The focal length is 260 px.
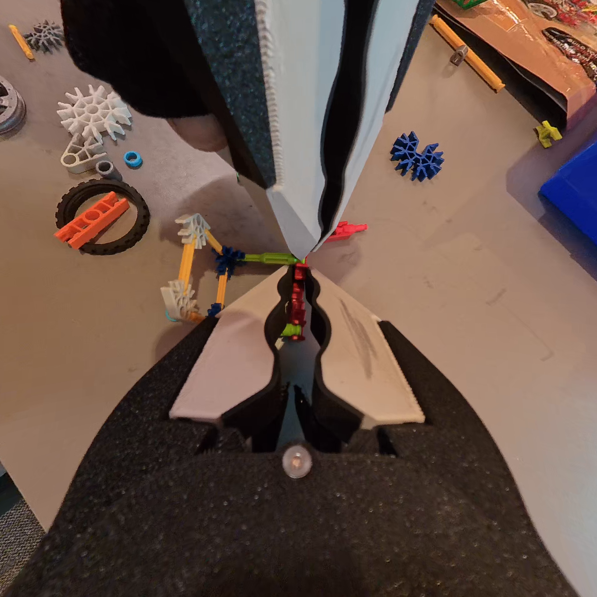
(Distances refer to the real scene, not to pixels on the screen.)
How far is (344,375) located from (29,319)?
0.161m

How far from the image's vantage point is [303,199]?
0.278 feet

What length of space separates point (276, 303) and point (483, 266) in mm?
154

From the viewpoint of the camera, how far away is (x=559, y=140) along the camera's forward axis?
0.693 ft

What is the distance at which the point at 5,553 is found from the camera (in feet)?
2.135

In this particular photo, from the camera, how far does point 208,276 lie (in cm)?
14.8

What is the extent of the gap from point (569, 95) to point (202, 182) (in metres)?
0.282

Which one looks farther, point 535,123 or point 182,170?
point 535,123

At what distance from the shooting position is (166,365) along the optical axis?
0.251 feet

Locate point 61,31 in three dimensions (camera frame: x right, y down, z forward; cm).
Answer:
(-15.6, -17.5, 16.8)

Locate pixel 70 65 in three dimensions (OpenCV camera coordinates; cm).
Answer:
(-14.9, -15.2, 16.6)

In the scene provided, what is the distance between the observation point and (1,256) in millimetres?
135

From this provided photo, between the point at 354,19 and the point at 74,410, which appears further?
the point at 74,410

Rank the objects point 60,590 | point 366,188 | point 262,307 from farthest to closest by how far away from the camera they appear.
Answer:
1. point 366,188
2. point 262,307
3. point 60,590

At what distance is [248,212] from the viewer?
0.161 meters

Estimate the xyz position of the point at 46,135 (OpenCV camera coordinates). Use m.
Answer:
(-0.151, -0.098, 0.154)

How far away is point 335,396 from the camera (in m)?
0.069

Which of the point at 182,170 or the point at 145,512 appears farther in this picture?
the point at 182,170

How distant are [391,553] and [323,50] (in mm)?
97

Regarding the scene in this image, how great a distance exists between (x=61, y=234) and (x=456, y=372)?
0.230 metres

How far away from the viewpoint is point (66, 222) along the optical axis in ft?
0.458

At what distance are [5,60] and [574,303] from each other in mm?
405

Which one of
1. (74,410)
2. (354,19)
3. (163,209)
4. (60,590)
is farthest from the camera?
(163,209)
